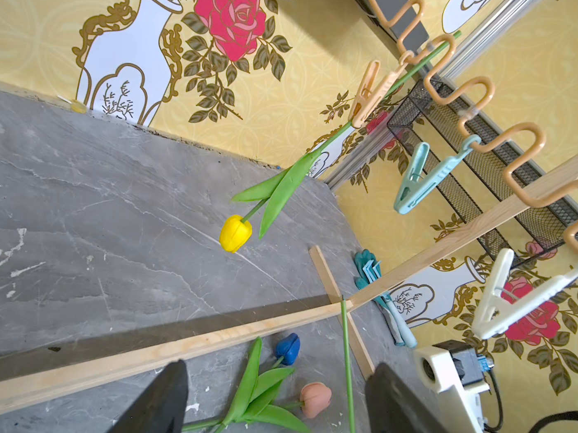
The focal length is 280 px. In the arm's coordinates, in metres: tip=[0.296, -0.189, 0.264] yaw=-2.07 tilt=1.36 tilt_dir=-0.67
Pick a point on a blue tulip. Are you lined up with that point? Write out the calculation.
Blue tulip: at (288, 348)
Going straight down, the gripper lands: below the picture
Offset right in the picture ≈ 0.195 m
Offset up in the picture ≈ 0.142 m
Picture right, in the arm's axes = (cos(yaw), sin(yaw)) = (cos(-2.07), sin(-2.07)) = (-0.479, -0.878)
Picture up, in the arm's axes = (-sin(yaw), cos(yaw)) = (0.878, -0.479)
Move = offset right × picture right + offset up × picture up = 0.195 × (-0.479, -0.878) + 0.142 × (0.878, -0.479) = (0.031, -0.239) m
Target = tip + move = (0.296, -0.189) + (0.031, -0.239) = (0.327, -0.428) m
Length of the move = √(0.031² + (-0.239)²) = 0.241 m
Lined up (within 0.02 m)? 0.241 ≥ 0.02, so no
